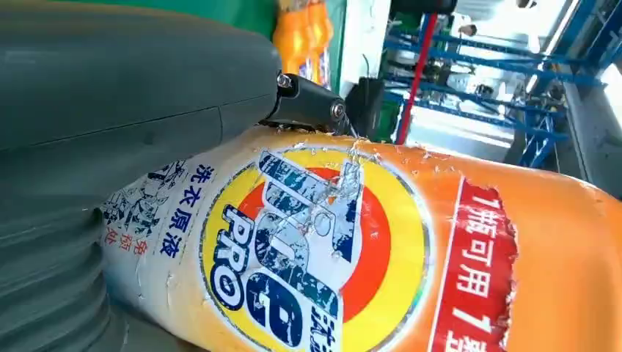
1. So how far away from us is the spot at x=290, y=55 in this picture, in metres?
0.584 m
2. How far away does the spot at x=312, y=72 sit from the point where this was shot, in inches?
25.8 in
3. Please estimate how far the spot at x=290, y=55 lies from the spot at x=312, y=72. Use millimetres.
83 mm
